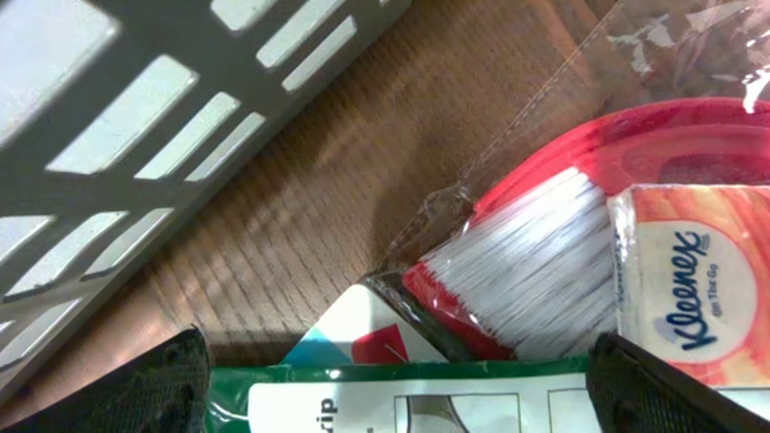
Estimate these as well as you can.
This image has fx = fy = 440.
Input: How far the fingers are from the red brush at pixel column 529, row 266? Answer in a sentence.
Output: The distance separating the red brush at pixel column 529, row 266 from the fingertips is 7.7 centimetres.
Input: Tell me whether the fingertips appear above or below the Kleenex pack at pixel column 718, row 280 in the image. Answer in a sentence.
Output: In the image, the fingertips are below the Kleenex pack at pixel column 718, row 280.
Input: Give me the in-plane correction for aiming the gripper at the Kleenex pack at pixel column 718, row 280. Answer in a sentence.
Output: To face the Kleenex pack at pixel column 718, row 280 head-on, the hand should translate 8.5 centimetres right and 0.3 centimetres up.
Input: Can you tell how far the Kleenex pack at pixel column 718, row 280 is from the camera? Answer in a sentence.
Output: The distance between the camera and the Kleenex pack at pixel column 718, row 280 comes out to 11.4 centimetres.
